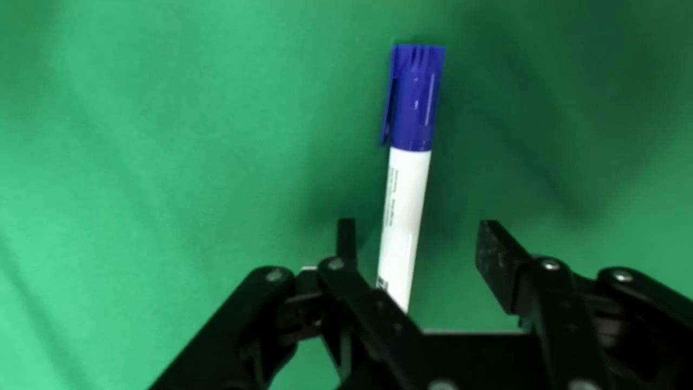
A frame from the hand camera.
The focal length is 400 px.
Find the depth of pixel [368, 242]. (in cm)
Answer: 17.6 centimeters
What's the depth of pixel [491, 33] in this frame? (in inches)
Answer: 5.8 inches
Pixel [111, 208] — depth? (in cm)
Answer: 16.5 centimeters
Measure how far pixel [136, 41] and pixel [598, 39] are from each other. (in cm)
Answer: 17.2 centimeters
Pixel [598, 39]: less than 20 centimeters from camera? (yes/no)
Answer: Yes
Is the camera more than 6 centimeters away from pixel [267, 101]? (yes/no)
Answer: Yes
